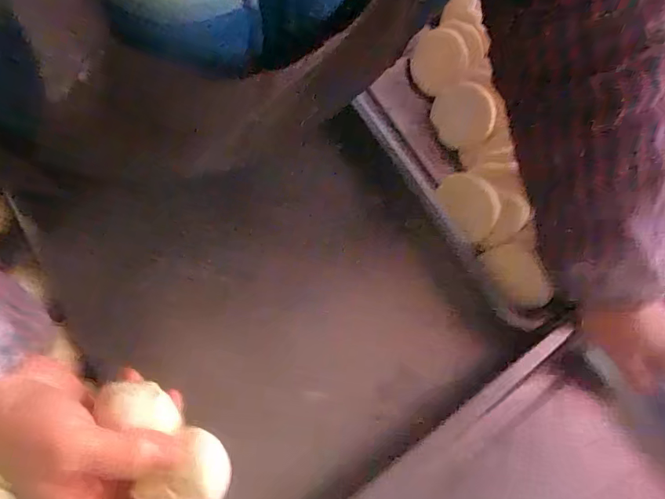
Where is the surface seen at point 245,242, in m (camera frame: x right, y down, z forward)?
(-0.092, -0.007, 0.501)

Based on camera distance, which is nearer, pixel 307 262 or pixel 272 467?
pixel 272 467

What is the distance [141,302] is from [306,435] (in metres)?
0.210

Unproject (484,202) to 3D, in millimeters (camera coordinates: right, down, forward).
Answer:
(152, -48, 492)

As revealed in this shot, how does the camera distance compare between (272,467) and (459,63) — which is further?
(459,63)

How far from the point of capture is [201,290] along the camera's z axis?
1.625 feet

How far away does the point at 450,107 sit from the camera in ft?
1.785

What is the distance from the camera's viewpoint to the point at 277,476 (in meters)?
0.446

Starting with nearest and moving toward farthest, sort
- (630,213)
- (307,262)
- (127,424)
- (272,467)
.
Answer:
(127,424)
(630,213)
(272,467)
(307,262)

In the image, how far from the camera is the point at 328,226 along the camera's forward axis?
506 millimetres

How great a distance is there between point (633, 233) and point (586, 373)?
16.2 cm

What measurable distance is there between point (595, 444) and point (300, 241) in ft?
1.121

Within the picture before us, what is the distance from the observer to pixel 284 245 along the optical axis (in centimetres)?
50.4

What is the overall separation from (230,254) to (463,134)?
0.281 meters

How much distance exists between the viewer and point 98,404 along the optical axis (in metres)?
0.275

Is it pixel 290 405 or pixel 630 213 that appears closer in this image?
pixel 630 213

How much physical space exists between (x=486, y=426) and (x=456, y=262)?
15.5 cm

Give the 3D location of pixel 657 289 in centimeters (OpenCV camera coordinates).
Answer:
(26.4, 3.3, 40.7)

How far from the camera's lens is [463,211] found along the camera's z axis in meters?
0.502

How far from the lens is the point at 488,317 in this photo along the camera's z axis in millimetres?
463

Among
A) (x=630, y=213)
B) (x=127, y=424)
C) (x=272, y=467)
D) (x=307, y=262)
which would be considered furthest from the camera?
(x=307, y=262)

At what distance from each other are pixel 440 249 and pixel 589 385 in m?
0.190

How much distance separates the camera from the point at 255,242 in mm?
502
